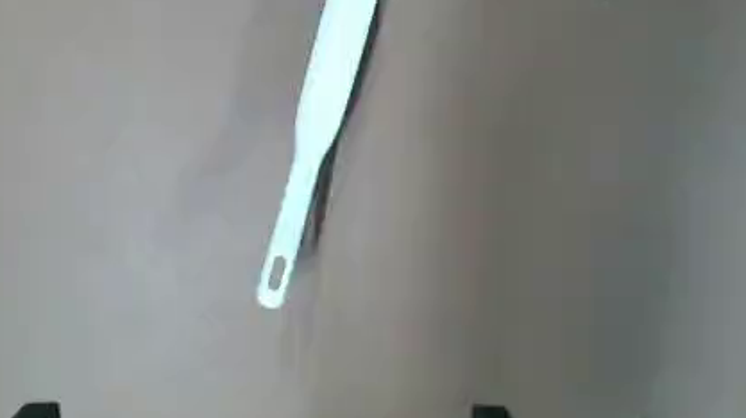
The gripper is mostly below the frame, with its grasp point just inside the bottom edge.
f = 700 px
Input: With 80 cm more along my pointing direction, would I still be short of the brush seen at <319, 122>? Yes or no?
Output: no
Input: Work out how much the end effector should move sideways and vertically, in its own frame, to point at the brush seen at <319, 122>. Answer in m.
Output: 0.011 m to the right and 0.055 m up
